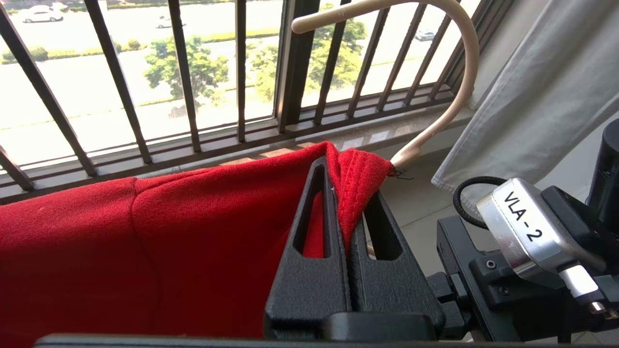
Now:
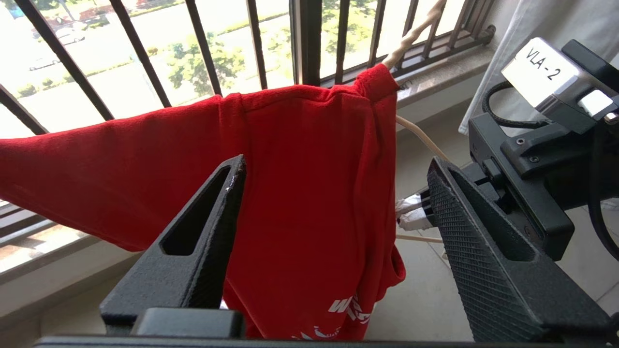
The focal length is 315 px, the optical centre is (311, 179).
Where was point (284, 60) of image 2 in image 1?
[267, 78]
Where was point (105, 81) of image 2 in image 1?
[61, 69]
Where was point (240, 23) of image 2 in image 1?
[228, 35]
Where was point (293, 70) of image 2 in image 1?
[274, 94]
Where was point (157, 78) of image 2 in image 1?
[123, 76]
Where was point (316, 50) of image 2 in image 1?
[301, 78]
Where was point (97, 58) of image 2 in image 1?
[56, 41]
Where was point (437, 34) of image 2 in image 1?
[421, 83]
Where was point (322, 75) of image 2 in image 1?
[303, 104]
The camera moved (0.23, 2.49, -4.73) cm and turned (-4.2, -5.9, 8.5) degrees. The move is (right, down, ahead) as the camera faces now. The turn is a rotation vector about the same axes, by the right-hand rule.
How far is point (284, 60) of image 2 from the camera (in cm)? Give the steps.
Same point in image 1: (267, 78)
Lens distortion: small
Without the rotation = (267, 78) rotated by (4.2, 5.9, -8.5) degrees = (283, 59)
Shift in x = 283 - 284 = -1 px, too small to triangulate
Estimated depth ≈ 96.1 cm
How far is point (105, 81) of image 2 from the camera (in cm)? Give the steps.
Same point in image 1: (61, 69)
Lens distortion: small
Without the rotation = (61, 69) rotated by (4.2, 5.9, -8.5) degrees = (91, 86)
Shift in x = 91 - 105 = -14 px
Pixels from centre = 91 - 311 = -220 px
Depth = (focal length · move right - pixels from centre · move ahead) / shift = (315 · 0.23 - (-220) · (-4.73)) / (-14) = (72.45 - 1040.6) / (-14) = -968.15 / (-14) = 69.2 cm
